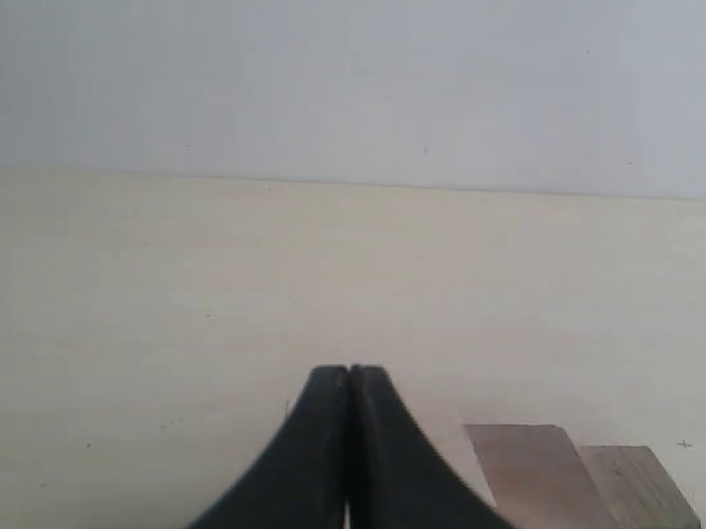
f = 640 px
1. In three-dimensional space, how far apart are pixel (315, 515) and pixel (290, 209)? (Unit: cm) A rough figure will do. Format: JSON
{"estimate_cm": 57}
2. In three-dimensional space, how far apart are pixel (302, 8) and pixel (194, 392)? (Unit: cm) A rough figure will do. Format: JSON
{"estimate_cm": 38}
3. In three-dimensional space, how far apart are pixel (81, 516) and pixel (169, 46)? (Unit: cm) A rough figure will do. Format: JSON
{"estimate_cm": 44}
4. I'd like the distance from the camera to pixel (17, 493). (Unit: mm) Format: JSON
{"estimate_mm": 326}
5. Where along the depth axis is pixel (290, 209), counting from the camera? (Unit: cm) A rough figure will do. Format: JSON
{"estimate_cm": 63}
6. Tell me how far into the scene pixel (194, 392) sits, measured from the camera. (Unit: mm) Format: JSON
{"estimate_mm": 398}
